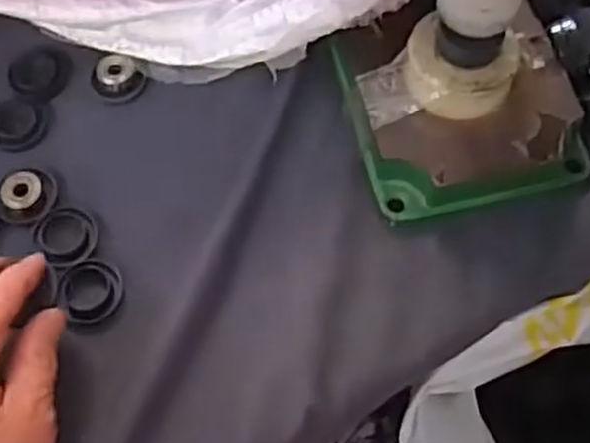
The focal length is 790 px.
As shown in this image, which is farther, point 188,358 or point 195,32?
point 195,32

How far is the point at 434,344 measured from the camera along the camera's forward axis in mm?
398

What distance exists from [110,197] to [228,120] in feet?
0.252

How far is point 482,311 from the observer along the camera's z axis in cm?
40.9

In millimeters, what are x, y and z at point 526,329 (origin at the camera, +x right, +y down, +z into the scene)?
(161, 74, 553)

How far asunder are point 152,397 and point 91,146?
150mm

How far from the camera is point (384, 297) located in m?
0.403

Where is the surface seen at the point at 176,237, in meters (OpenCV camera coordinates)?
(-0.062, 0.008, 0.415)

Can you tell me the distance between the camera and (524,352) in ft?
1.795

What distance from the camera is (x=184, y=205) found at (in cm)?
42.2

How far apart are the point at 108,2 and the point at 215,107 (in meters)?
0.081

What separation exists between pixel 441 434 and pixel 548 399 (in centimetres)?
24.8

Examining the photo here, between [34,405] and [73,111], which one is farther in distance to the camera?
[73,111]

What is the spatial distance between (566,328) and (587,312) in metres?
0.020

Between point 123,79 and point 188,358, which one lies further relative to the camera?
point 123,79

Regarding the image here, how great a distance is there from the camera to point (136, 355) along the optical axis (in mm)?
387

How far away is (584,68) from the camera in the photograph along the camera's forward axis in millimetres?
425

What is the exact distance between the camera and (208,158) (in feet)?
1.423

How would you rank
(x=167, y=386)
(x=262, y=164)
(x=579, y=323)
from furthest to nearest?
(x=579, y=323) > (x=262, y=164) > (x=167, y=386)

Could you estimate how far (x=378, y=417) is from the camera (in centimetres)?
46.0

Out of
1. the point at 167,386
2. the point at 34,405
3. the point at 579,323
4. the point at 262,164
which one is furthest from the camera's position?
the point at 579,323

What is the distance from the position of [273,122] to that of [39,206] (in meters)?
0.134

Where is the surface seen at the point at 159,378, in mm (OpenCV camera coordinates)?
(-65, 75, 381)
